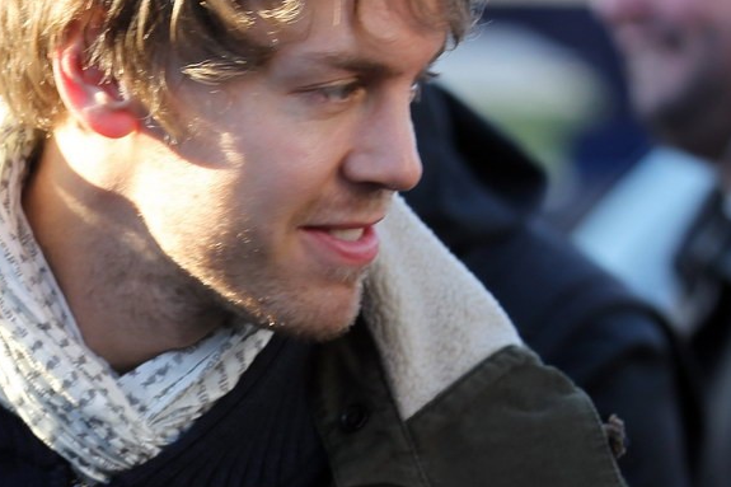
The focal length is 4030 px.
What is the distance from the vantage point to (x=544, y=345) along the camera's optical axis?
505 cm

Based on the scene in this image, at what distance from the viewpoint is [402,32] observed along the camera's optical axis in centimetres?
398

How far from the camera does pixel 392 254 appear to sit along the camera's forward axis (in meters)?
4.27

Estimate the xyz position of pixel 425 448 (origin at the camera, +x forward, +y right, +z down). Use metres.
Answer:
(4.07, 0.06, 0.21)

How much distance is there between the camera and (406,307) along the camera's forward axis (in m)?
4.18

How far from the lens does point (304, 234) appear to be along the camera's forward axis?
402 centimetres

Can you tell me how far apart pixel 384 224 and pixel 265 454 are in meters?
0.32

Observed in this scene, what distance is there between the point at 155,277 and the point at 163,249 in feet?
0.14

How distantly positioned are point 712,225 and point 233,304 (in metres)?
3.67

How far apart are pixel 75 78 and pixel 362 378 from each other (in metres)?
0.43

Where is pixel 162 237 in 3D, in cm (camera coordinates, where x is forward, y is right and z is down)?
(408, -21, -1)

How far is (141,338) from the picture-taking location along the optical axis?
4.14 m

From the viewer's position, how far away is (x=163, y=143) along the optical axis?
4085mm

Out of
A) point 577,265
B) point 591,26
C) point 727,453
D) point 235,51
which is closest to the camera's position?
point 235,51

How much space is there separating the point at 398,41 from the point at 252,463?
47 cm

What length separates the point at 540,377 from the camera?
164 inches

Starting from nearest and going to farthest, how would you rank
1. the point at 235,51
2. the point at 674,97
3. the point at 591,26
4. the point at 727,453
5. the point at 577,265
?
the point at 235,51 → the point at 577,265 → the point at 727,453 → the point at 674,97 → the point at 591,26

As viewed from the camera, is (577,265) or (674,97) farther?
(674,97)

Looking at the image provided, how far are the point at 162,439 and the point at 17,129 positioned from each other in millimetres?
429

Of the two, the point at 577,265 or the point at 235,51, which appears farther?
the point at 577,265

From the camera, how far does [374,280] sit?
4.23 m

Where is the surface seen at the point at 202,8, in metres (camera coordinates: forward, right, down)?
(3.94, -0.16, -0.23)
